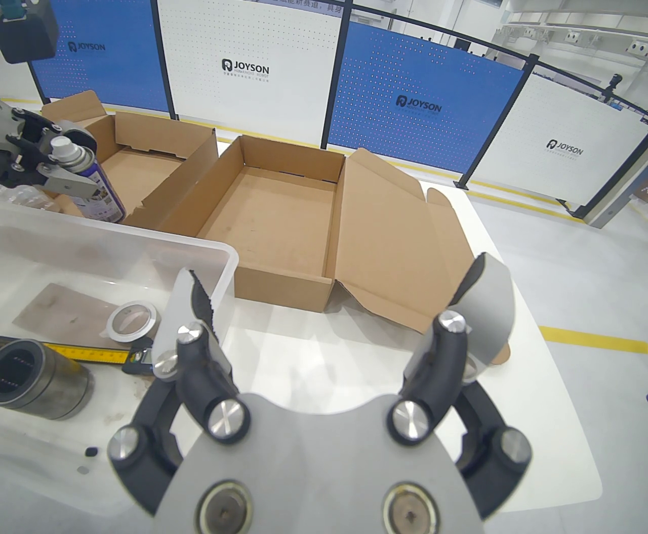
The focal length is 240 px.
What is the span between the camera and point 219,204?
0.416 metres

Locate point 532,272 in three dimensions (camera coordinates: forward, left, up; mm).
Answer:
(1680, -1497, -110)

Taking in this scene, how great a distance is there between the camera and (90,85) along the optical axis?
2.127m

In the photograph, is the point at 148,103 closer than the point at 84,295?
No

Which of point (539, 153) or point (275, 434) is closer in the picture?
point (275, 434)

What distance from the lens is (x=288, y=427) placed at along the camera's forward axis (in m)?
0.057

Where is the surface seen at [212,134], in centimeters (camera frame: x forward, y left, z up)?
(44.9, 21.1, 23.2)

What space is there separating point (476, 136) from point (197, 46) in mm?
2528

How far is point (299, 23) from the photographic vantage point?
1722 millimetres

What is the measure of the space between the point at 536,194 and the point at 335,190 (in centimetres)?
315.4

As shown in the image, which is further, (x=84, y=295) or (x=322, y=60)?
(x=322, y=60)

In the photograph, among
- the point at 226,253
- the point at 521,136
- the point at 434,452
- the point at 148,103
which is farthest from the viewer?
the point at 148,103

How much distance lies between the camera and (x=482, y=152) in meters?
2.236

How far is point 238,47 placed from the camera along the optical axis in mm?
1863

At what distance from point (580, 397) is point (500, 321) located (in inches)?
68.12

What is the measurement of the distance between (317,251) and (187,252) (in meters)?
0.191

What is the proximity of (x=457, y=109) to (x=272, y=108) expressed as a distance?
5.370 feet

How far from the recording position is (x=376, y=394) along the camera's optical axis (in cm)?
25.7

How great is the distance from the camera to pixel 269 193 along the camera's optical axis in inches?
18.09

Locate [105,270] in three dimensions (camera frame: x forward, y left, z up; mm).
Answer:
(280, 266, -17)

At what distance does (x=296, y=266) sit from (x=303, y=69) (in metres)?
2.237

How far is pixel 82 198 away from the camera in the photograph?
0.820ft

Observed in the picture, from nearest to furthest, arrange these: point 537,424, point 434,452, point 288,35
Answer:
point 434,452, point 537,424, point 288,35
